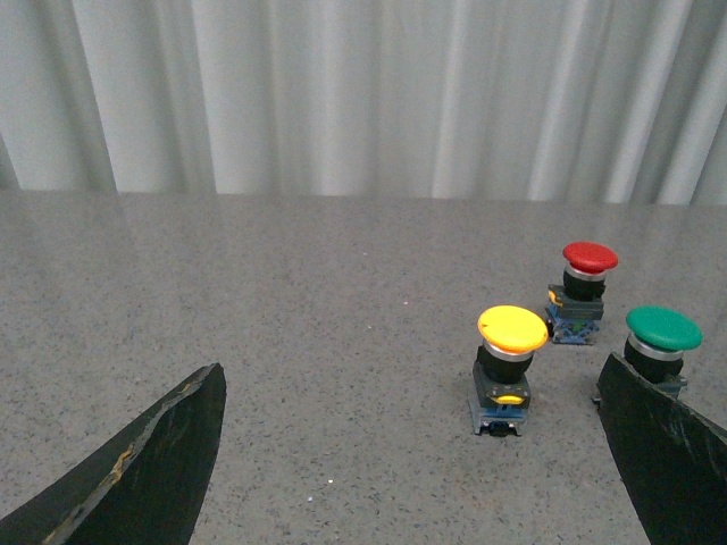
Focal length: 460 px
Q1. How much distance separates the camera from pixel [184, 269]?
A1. Approx. 18.5 inches

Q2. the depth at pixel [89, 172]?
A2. Approx. 27.6 inches

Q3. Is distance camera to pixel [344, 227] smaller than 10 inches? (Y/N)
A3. N

